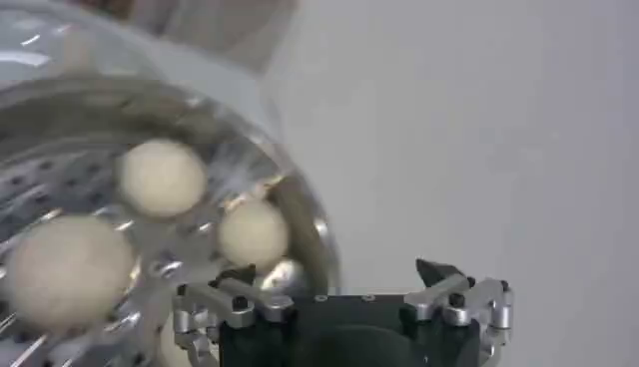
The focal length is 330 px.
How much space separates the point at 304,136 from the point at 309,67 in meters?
0.157

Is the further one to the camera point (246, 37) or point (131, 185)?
point (246, 37)

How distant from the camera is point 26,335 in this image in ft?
0.696

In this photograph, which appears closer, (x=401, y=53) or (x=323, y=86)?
(x=401, y=53)

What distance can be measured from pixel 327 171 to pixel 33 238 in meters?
0.466

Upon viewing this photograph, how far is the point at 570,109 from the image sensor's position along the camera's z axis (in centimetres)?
35.6

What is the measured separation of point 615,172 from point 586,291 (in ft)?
0.392

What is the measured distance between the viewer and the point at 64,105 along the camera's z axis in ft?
0.850

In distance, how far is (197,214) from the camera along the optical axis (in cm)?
34.0

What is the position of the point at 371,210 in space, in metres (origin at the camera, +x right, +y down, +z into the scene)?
(0.079, 0.034, 0.543)

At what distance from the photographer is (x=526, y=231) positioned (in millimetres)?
367

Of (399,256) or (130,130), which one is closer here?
(130,130)

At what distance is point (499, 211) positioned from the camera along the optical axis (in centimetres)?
39.2

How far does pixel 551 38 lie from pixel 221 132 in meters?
0.397

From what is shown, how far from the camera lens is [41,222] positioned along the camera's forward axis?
0.247 meters

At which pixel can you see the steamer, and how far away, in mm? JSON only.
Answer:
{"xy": [290, 215], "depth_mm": 360}

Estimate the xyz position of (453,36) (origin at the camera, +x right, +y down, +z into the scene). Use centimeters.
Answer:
(19.0, -22.4, 48.0)

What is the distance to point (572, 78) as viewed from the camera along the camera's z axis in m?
0.360
